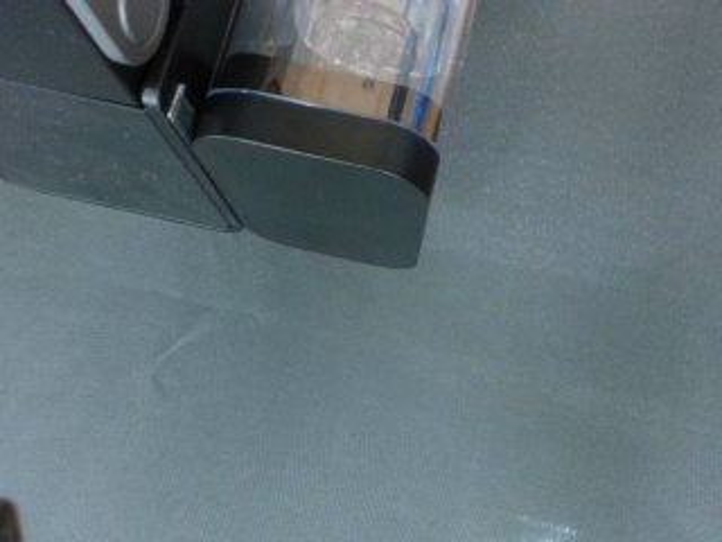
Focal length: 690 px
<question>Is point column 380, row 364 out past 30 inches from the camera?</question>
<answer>no</answer>
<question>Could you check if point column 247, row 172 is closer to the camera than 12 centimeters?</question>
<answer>no</answer>
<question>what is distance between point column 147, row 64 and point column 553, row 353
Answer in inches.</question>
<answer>11.0 inches</answer>
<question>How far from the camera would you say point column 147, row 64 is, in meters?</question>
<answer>0.190 meters</answer>
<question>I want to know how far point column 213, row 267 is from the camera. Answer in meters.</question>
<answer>0.411 meters</answer>
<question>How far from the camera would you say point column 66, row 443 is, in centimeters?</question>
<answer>38.9 centimeters</answer>
